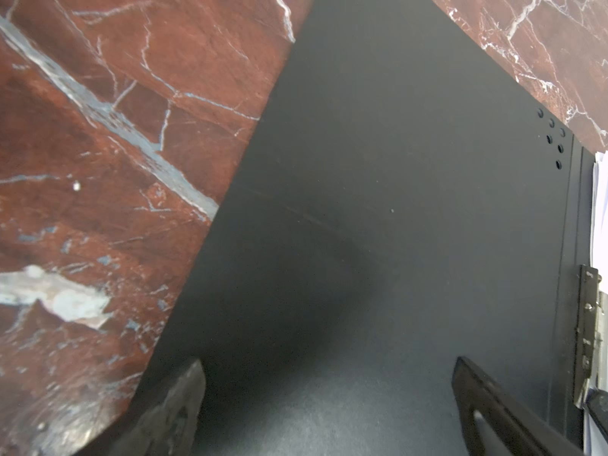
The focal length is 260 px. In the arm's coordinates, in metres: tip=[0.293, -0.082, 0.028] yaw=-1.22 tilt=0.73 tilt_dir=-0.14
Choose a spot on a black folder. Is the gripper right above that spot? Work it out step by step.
Black folder: pixel (394, 250)
Where the gripper would land: (304, 357)
Gap right in the picture ~ 0.049 m
Gap up in the picture ~ 0.045 m
Picture right, in the arm's axes = (cos(yaw), sin(yaw)) = (cos(-1.22), sin(-1.22)) = (0.344, -0.939)
Picture up, in the arm's axes = (-sin(yaw), cos(yaw)) = (0.939, 0.344)
Move = gap right * picture right + gap up * picture up = 0.049 * (0.344, -0.939) + 0.045 * (0.939, 0.344) = (0.059, -0.031) m
New position = tip + move = (0.293, -0.082) + (0.059, -0.031) = (0.352, -0.113) m
Distance to move = sqrt(0.059**2 + (-0.031)**2) = 0.067 m
Lined up (within 0.02 m)? 0.067 >= 0.02, so no
